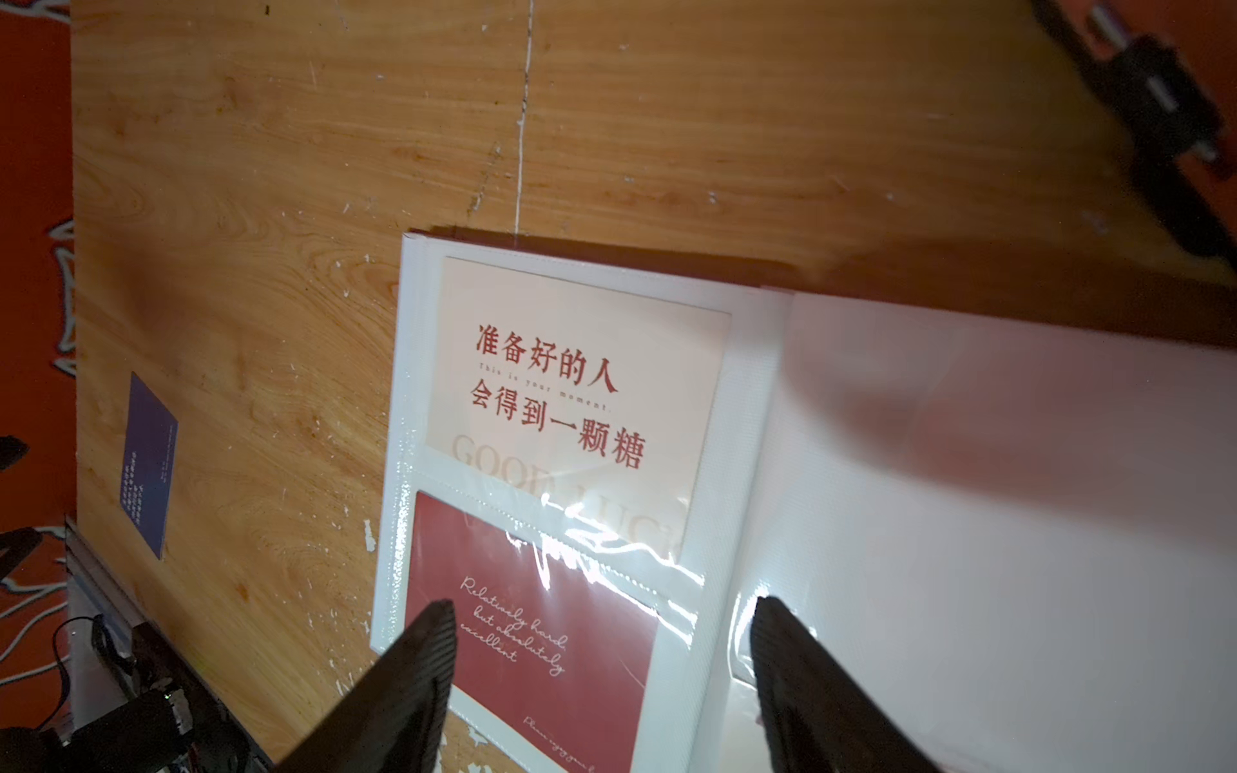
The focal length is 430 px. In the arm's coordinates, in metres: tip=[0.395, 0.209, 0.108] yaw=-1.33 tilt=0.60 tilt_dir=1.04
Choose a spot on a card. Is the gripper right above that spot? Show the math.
Card: at (556, 642)
Going straight down, the gripper lands at: (699, 511)
Error right in the image ≈ -0.068 m
Error up in the image ≈ -0.072 m
Image right, in the arm's axes = (cos(yaw), sin(yaw)) = (cos(-1.33), sin(-1.33)) = (0.238, -0.971)
Image up, in the arm's axes = (-sin(yaw), cos(yaw)) = (0.971, 0.238)
Move = error right * image right + error up * image up = -0.068 * (0.238, -0.971) + (-0.072) * (0.971, 0.238) = (-0.086, 0.049) m
Target = tip + move = (0.395, 0.209) + (-0.086, 0.049) = (0.309, 0.258) m
Distance to move = sqrt((-0.086)^2 + 0.049^2) = 0.099 m
Lined up (within 0.02 m)? 0.099 >= 0.02, so no
